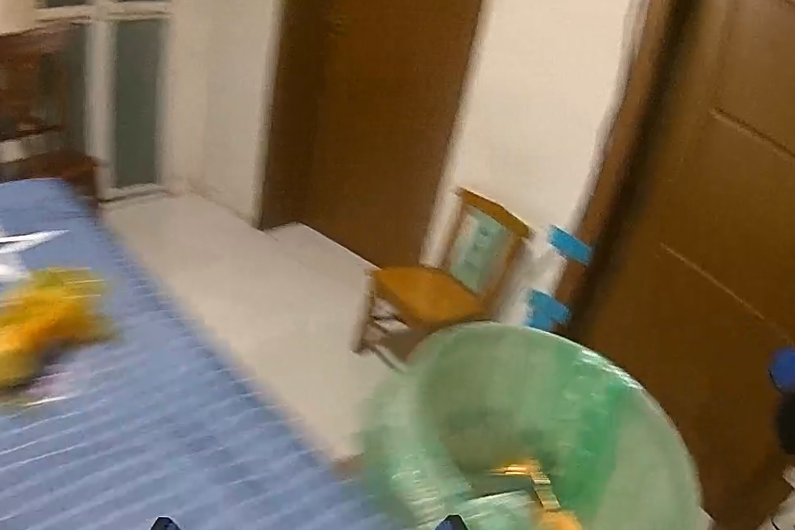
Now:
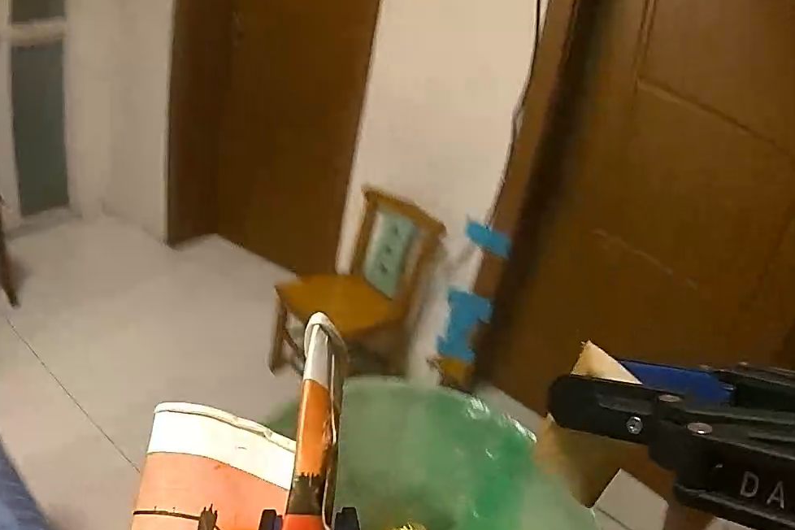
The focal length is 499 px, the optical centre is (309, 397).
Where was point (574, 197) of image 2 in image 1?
[649, 215]
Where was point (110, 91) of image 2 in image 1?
[207, 74]
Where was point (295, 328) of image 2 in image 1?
[384, 313]
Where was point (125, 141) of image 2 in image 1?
[220, 123]
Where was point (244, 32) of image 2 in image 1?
[344, 30]
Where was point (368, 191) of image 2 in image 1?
[461, 191]
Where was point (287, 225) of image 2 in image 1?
[375, 218]
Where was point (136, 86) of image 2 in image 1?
[234, 71]
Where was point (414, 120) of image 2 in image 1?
[509, 129]
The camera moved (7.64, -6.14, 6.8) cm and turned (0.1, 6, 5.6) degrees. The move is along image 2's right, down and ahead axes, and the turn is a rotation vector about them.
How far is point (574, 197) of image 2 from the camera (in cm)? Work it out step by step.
Same point in image 1: (649, 215)
Lens distortion: too large to triangulate
Depth ≈ 107.9 cm
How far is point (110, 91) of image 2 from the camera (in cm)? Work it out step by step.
Same point in image 1: (207, 74)
Lens distortion: too large to triangulate
Depth ≈ 181.6 cm
